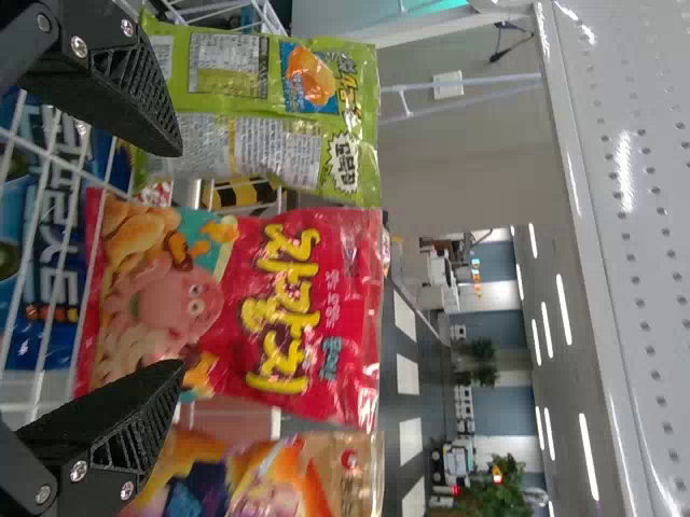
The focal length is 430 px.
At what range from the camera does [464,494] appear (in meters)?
7.41

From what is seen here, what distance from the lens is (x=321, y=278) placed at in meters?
0.32

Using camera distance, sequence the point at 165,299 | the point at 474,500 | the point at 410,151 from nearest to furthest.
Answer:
1. the point at 165,299
2. the point at 410,151
3. the point at 474,500

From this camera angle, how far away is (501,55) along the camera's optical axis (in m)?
1.68

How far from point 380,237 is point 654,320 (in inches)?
8.05

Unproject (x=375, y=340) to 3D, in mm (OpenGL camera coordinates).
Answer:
(20, -67, -336)

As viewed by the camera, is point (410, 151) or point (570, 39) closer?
point (570, 39)

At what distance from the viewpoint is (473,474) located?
8163mm

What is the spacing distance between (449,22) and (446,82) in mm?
1298

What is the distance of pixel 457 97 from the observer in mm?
1685

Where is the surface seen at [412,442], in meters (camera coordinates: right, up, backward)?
(0.921, -2.756, -6.243)

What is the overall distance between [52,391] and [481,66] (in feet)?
5.93

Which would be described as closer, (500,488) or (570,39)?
(570,39)

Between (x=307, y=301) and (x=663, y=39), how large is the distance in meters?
0.34

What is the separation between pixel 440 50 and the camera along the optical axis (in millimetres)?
1816

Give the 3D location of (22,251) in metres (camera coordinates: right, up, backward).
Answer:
(-0.255, 0.004, -0.328)

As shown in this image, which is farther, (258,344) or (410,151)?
(410,151)

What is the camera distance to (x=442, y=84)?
1583 millimetres

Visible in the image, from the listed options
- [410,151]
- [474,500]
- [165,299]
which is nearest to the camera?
[165,299]

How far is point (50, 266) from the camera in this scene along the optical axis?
0.33 metres

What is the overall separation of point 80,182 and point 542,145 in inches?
62.54

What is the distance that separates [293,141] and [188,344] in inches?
7.33

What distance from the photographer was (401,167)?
5.761 ft
